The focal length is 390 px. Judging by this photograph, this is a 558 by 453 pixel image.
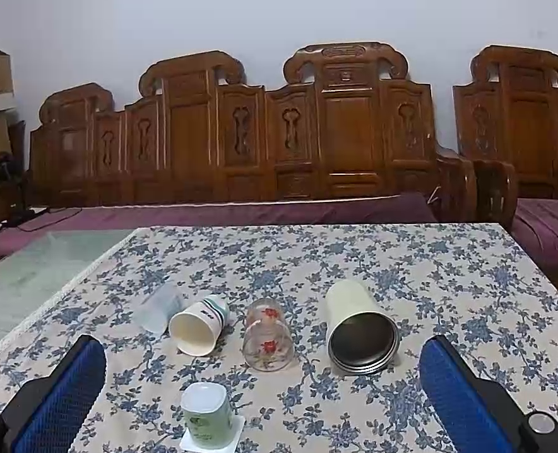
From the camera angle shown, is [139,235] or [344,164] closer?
[139,235]

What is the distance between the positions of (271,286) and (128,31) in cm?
163.8

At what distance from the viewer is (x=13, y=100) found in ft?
6.150

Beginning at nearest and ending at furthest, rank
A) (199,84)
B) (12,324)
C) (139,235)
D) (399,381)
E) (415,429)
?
(415,429)
(399,381)
(12,324)
(139,235)
(199,84)

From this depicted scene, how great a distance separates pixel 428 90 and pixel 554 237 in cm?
80.5

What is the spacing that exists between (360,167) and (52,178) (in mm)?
1648

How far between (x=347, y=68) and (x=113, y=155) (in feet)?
3.922

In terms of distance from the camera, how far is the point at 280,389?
452 millimetres

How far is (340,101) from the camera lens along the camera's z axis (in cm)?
155.1

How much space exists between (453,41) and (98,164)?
5.877ft

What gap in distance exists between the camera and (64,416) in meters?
0.080

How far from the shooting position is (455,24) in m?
1.383

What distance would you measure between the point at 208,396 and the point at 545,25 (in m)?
1.895

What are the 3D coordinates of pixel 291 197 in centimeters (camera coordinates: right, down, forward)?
(5.5, -12.1, 163.3)

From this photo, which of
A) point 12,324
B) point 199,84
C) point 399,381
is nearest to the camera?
point 399,381

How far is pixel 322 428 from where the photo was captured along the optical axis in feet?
1.261

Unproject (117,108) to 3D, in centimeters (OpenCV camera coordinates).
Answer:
(-82.2, -61.2, 181.1)

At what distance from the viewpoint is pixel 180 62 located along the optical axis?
64.88 inches

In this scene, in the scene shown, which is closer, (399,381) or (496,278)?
(399,381)

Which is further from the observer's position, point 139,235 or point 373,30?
point 373,30

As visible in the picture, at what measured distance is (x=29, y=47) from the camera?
5.908 ft

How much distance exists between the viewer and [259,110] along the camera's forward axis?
1.628 meters

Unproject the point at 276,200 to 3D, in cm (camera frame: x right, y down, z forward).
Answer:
(-0.9, -11.1, 165.1)
